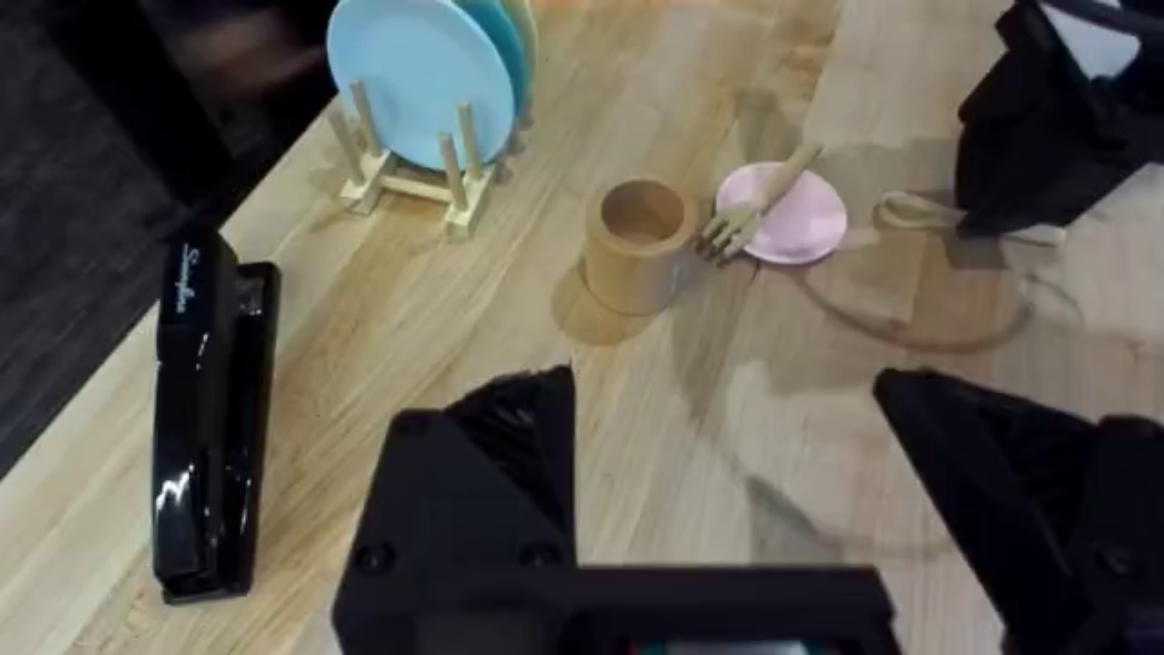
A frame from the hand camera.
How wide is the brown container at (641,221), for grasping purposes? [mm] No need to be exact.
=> The brown container at (641,221): about 54 mm.
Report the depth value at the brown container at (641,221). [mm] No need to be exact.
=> Somewhere near 378 mm.
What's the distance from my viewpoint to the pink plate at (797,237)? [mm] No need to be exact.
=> Roughly 402 mm.
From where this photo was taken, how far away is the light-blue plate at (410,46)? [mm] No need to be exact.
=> 364 mm or so.
